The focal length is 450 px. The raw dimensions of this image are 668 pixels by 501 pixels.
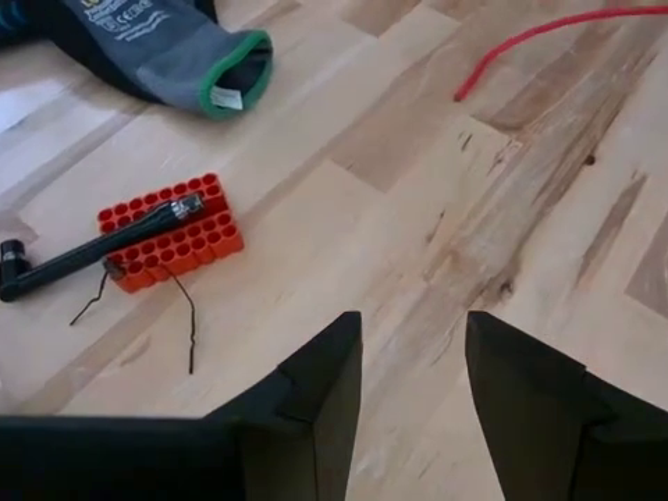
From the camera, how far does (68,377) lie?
213mm

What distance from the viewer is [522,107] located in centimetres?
28.3

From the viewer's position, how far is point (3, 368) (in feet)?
0.713

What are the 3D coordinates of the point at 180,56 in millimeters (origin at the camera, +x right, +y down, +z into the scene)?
(-99, -125, 297)

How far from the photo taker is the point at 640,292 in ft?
0.712

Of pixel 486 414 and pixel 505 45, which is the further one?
pixel 505 45

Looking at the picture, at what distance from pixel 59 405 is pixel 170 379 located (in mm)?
49

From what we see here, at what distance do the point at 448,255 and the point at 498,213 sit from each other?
0.132ft

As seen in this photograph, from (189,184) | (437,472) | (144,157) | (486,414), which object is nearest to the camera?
(486,414)

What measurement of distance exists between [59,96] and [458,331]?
0.968ft

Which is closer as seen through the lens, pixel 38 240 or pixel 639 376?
pixel 639 376

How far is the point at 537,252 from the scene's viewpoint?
0.232m

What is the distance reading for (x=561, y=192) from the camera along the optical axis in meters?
0.249

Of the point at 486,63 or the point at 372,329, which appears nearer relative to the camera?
the point at 372,329

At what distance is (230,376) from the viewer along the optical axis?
20.9 cm

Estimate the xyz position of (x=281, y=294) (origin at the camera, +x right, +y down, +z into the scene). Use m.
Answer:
(-0.026, 0.022, 0.228)

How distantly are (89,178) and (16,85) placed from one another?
0.108 m

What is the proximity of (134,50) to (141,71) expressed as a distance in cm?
2.2

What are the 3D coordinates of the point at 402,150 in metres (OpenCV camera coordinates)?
(0.042, -0.060, 0.270)

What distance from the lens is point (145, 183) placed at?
0.268 m

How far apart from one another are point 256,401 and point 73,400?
0.184 metres

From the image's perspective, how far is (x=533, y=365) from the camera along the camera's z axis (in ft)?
0.236

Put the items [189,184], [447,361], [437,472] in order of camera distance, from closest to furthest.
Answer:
[437,472] → [447,361] → [189,184]
